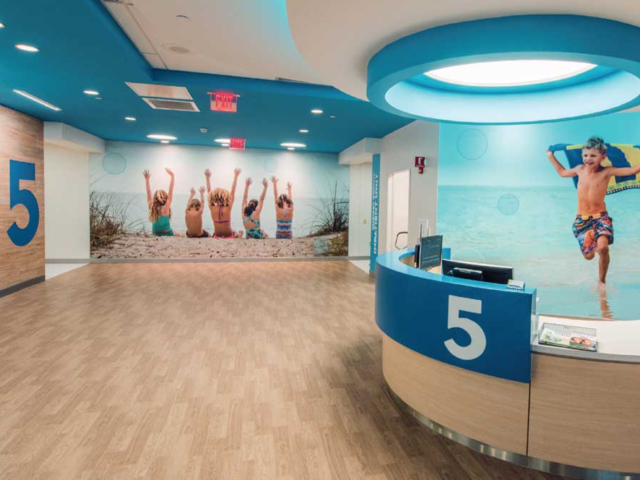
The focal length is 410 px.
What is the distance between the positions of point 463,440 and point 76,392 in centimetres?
315

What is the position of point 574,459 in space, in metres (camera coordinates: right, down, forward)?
(1.54, 1.32, 2.45)

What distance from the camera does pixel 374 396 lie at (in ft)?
11.5

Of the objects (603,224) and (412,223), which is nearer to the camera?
(603,224)

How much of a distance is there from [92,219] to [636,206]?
11.8 metres

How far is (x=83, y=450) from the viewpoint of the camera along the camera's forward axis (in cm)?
271

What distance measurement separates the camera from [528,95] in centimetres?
412

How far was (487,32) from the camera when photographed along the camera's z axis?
2734 mm

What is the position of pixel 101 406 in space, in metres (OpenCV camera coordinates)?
(-1.73, 1.32, 3.29)

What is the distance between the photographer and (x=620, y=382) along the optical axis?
234cm

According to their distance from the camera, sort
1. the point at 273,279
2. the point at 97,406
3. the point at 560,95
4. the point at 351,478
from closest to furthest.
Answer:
the point at 351,478 → the point at 97,406 → the point at 560,95 → the point at 273,279

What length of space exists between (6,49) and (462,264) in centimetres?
518

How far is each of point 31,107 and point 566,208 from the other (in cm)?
898

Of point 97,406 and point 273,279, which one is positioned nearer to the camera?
point 97,406

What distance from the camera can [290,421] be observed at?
122 inches

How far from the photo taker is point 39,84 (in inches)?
227

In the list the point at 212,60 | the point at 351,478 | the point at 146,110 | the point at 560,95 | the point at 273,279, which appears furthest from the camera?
the point at 273,279

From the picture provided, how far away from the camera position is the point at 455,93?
426cm

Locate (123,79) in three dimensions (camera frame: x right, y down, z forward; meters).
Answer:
(-2.56, -2.09, 5.39)

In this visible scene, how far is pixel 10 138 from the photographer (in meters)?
7.30

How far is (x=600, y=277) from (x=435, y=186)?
9.12 ft

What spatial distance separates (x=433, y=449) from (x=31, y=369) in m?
3.73

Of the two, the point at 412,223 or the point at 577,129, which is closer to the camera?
the point at 577,129
